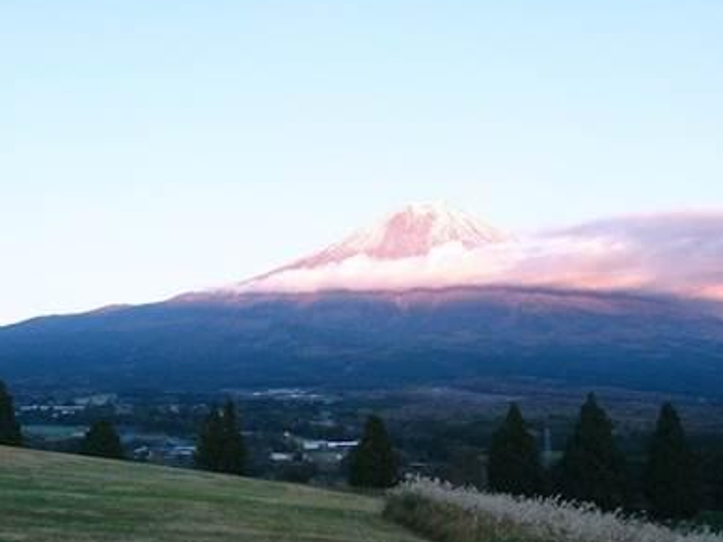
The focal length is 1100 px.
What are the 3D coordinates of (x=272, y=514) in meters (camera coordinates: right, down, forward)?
(-1.61, 4.46, 19.88)

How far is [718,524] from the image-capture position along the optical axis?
5068cm

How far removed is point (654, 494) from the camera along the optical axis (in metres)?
50.6

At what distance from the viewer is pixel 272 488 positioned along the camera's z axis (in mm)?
29131

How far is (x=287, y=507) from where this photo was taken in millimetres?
22313

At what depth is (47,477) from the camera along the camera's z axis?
23311 millimetres

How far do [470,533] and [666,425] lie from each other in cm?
3651

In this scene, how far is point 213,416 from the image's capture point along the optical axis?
5143 centimetres

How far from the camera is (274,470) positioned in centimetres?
5940

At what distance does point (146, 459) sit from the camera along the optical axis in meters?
60.8

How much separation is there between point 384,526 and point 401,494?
3771 millimetres

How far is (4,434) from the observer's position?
163 ft

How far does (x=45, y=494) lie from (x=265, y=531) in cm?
487

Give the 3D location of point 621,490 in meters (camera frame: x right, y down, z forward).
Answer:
(11.95, 10.15, 49.96)

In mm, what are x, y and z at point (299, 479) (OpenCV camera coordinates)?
(-3164, 10637, 55441)

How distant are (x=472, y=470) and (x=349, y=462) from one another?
13858 millimetres

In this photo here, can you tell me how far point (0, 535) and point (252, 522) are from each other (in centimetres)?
559
